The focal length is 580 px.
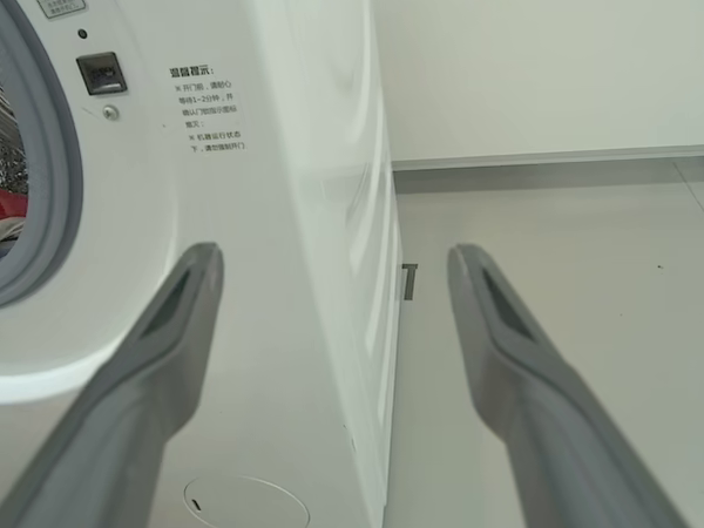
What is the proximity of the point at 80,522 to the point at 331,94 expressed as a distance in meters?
0.329

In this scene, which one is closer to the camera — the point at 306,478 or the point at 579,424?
the point at 579,424

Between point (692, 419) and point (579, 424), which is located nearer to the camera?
point (579, 424)

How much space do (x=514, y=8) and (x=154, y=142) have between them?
0.655 m

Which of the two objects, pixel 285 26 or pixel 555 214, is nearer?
pixel 285 26

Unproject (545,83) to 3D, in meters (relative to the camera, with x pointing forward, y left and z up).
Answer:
(0.836, -0.281, 0.262)

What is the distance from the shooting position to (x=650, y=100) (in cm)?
83.5

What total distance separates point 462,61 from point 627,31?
0.220 m

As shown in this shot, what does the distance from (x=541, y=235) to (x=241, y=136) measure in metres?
0.680

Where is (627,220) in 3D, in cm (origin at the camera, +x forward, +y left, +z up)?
(86.5, -40.1, 6.5)

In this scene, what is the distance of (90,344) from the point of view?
1.310 feet

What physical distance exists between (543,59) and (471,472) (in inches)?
22.27

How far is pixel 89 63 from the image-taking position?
266 millimetres

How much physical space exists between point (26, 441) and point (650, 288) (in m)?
0.710

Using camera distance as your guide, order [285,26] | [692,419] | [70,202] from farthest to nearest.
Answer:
[692,419] → [70,202] → [285,26]

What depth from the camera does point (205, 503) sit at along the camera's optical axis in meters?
0.484

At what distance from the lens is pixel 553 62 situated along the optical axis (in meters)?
0.815

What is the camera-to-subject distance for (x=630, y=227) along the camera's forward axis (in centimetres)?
85.1

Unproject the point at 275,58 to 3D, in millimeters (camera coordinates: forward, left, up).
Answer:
(252, 35, 93)

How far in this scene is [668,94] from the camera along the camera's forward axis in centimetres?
82.9

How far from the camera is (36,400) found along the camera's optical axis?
1.356 ft

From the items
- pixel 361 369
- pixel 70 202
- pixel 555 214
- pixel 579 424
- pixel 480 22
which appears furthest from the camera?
pixel 555 214

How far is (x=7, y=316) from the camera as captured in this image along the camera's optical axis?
39.1 centimetres
